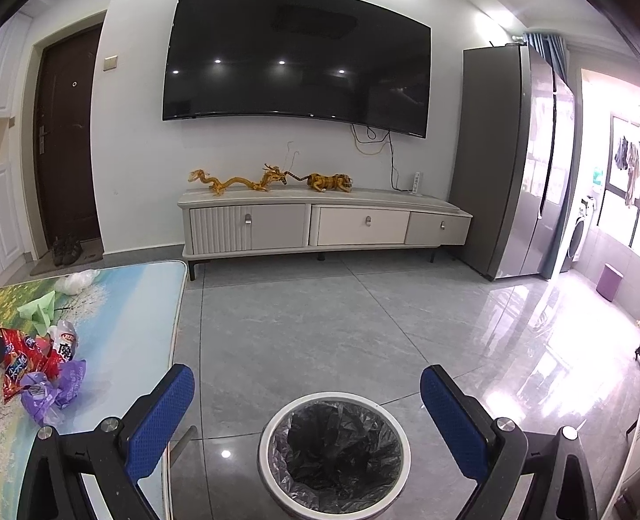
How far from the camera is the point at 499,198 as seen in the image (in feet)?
4.79

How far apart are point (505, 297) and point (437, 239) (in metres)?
0.60

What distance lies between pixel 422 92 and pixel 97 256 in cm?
243.4

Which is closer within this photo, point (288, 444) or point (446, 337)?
point (288, 444)

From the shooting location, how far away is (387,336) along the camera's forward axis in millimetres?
1020

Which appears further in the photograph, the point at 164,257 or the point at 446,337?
the point at 164,257

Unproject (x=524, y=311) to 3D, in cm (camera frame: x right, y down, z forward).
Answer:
(128.4, 27.4, 130.9)

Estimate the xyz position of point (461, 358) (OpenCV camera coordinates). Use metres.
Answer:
(0.573, 0.377, 0.923)

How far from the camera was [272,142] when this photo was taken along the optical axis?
138.2 cm

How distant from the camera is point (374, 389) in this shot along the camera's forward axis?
770 mm

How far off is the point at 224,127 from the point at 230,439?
55.11 inches

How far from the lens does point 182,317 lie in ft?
3.24

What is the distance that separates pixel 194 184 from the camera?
133.8cm

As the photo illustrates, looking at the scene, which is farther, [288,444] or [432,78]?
[432,78]

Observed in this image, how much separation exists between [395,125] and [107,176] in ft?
5.63

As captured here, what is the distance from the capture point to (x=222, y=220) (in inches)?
46.61

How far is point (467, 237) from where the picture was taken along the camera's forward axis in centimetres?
176.3
